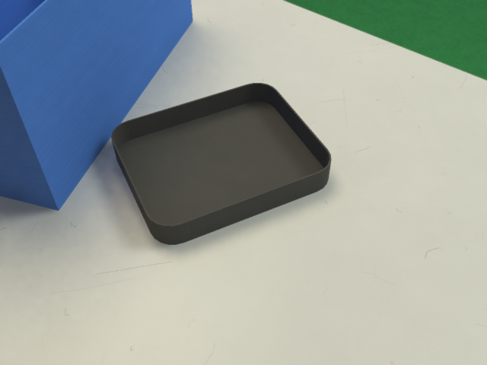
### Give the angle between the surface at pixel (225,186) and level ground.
roughly 0 deg

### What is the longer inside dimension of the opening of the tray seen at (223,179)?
roughly 16.1 cm

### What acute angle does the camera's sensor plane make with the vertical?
roughly 47 deg

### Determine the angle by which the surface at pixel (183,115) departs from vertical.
roughly 0 deg

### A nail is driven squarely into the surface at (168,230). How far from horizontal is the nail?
roughly 1 deg

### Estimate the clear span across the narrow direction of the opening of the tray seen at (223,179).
roughly 13.2 cm

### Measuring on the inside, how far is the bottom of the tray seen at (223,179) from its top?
roughly 2.2 cm

